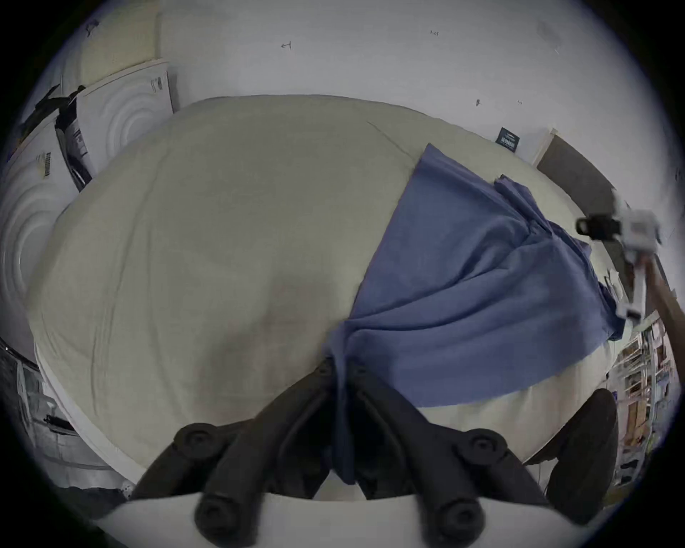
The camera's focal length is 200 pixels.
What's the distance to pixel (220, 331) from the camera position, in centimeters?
12.3 centimeters
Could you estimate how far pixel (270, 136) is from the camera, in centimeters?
29.5 centimeters
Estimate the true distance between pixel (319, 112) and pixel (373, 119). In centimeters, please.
14.6 centimeters
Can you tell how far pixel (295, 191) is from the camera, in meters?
0.206 meters
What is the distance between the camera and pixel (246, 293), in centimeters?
14.1 centimeters
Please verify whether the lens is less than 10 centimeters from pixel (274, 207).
Nope
